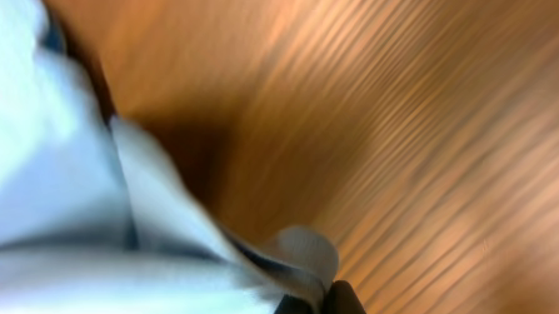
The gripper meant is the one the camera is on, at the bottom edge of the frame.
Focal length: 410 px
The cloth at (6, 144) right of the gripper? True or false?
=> false
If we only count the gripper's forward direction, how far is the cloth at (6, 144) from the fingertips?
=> about 0.158 metres
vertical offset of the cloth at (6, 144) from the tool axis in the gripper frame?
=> down by 0.028 metres
